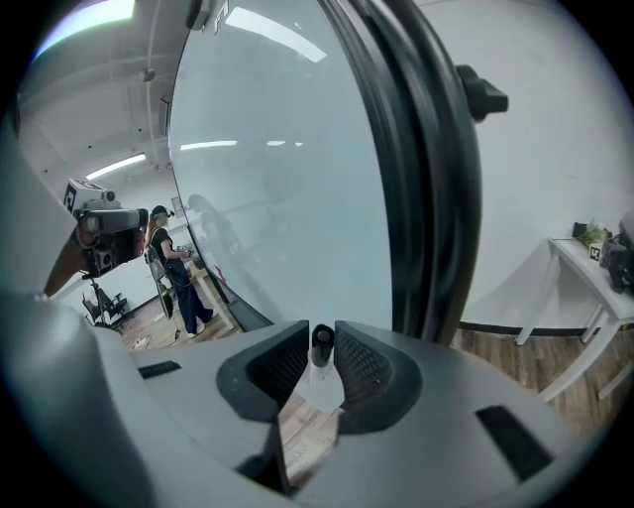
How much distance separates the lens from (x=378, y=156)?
0.200 ft

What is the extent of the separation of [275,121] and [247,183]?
0.08 meters

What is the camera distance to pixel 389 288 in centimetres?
9.0

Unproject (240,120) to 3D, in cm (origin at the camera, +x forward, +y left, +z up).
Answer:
(11.0, 7.8, 13.0)

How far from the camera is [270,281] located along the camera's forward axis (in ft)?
0.69

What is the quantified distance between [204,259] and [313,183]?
3.293ft

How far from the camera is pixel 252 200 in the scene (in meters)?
0.15

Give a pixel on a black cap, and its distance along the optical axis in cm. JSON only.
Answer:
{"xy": [321, 348], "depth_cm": 9.8}

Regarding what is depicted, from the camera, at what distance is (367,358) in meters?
0.06

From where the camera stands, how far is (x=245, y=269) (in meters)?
0.27

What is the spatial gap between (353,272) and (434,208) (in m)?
0.07

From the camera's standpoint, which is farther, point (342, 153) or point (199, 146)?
point (199, 146)

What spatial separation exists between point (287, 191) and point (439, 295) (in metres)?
0.12

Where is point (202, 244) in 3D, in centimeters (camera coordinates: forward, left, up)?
(60.6, 55.3, 3.2)

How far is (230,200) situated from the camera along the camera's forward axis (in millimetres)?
190

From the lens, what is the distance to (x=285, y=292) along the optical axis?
19.2cm

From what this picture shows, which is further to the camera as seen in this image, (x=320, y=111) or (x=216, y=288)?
(x=216, y=288)

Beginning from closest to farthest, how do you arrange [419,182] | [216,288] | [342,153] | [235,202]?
[419,182]
[342,153]
[235,202]
[216,288]
